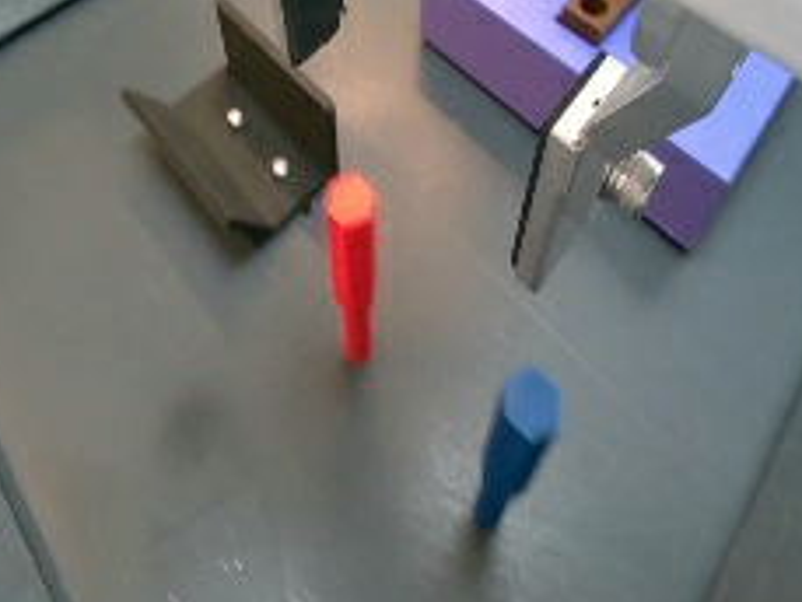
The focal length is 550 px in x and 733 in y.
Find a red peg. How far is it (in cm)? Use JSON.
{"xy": [351, 204], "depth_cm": 23.6}
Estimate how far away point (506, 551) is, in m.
0.27
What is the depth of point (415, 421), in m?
0.30
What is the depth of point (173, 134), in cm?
35.5
